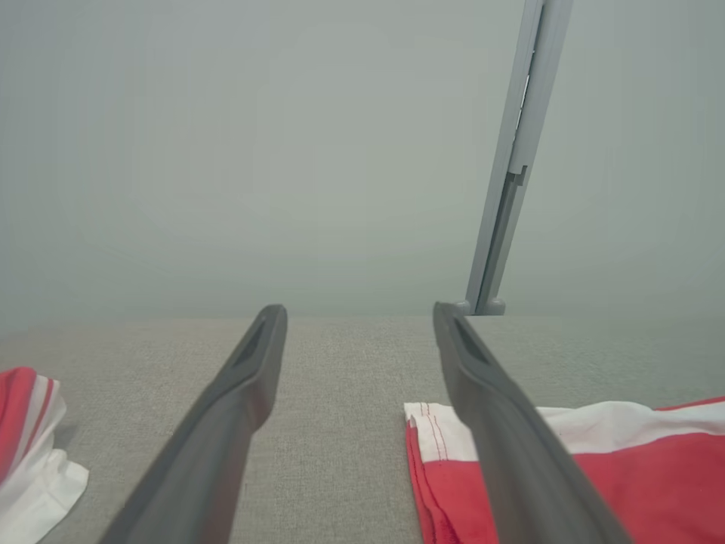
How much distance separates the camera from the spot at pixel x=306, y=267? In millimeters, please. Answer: It's about 672 millimeters away.
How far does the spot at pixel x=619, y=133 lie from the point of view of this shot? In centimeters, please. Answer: Around 64.1 centimeters.
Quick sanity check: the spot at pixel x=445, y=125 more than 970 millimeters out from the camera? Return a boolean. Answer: false
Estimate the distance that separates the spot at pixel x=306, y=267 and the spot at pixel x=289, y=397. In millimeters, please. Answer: ~403 millimeters
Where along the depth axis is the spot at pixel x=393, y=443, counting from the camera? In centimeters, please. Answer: I'd say 24.7 centimeters.
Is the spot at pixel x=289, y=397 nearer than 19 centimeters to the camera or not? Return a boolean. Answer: false
